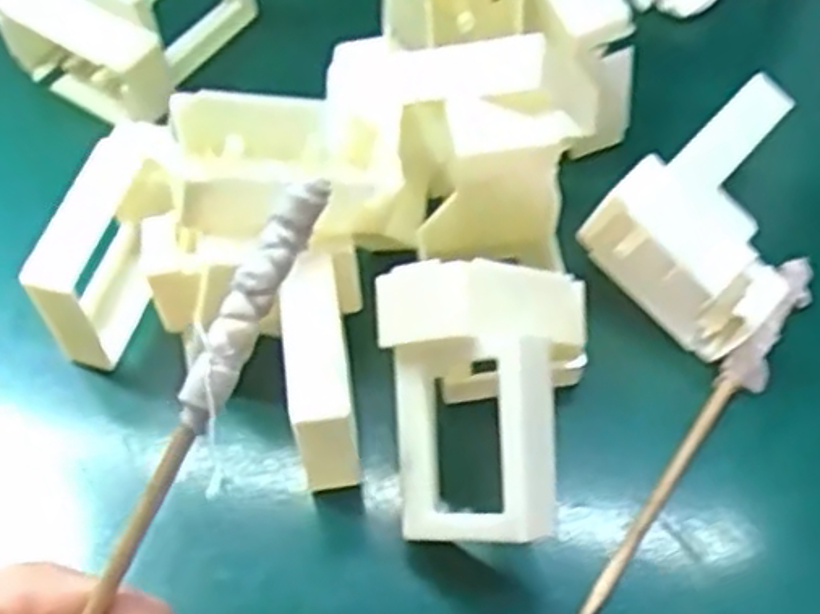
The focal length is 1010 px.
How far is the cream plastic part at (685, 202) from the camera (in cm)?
42.5
